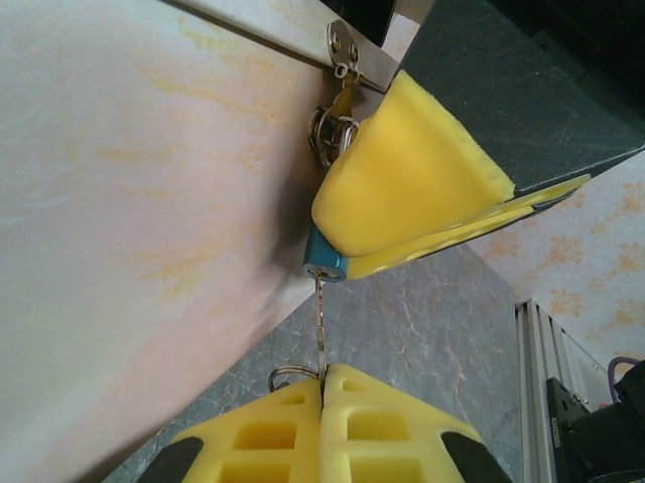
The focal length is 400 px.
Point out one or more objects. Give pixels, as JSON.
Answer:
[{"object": "tin clasp", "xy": [343, 52]}]

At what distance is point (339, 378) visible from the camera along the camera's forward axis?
8.5 centimetres

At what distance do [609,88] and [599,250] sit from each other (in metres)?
0.650

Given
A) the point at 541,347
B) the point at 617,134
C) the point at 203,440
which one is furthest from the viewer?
the point at 541,347

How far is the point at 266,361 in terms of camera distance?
24.4 cm

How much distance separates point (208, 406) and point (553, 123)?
0.635 feet

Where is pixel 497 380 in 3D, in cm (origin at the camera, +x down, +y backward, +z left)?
(14.5, -41.1, -18.8)

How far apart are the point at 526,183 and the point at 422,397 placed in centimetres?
27.6

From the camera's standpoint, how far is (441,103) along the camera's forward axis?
0.082m

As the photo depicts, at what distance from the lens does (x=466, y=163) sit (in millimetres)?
79

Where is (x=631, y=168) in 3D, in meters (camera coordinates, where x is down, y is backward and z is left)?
(-0.106, -0.560, -0.447)

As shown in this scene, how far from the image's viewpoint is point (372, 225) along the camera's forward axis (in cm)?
9.0

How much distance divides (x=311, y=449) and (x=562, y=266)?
71.1 centimetres

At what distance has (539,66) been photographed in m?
0.087

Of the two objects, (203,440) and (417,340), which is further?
(417,340)

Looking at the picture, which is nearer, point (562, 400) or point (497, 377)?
point (497, 377)

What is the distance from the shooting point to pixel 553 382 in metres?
0.478

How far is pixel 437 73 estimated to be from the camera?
8.4 centimetres
